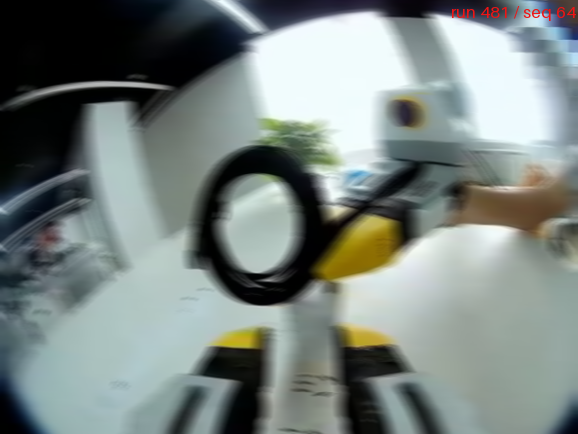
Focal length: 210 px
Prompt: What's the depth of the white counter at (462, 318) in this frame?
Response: 12.7 cm

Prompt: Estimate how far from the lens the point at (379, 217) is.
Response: 11.0 cm

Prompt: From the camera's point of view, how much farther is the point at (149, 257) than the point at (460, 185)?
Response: 55.8 cm

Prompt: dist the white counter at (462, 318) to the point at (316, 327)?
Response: 15.1 cm

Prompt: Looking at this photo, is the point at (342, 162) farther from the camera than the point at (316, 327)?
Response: yes

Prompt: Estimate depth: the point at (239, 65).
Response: 197.4 cm

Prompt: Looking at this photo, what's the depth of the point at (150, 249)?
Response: 212.2 cm

